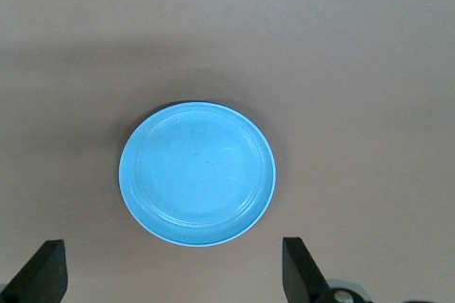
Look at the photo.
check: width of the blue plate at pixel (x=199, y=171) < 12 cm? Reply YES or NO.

NO.

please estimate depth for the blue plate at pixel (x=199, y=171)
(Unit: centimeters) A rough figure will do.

48 cm.

